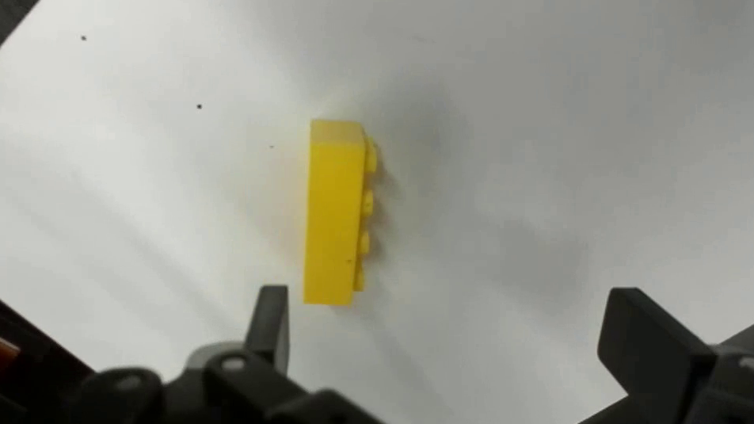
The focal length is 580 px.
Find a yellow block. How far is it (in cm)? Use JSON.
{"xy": [344, 150], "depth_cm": 19.5}
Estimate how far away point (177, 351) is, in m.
0.271
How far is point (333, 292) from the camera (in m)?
0.221
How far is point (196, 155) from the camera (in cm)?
22.6
